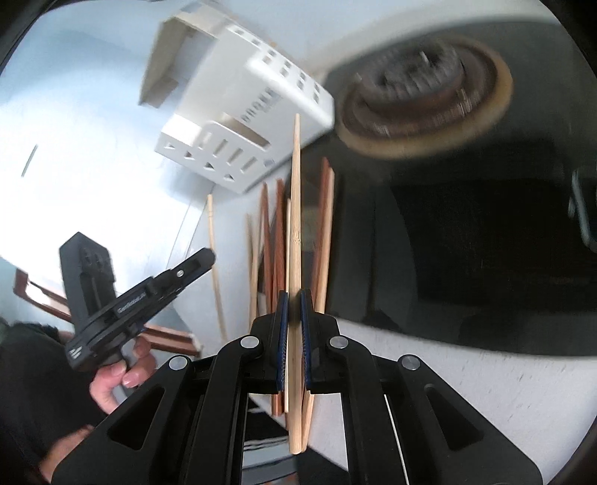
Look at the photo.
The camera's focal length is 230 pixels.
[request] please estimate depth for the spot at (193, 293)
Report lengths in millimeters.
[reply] Approximately 388 mm
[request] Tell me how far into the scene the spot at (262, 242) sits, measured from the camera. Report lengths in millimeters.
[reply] Approximately 267 mm
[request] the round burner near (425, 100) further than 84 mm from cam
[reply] Yes
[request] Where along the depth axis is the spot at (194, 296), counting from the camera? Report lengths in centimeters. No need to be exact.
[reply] Approximately 38 cm
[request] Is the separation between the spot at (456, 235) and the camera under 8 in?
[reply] Yes
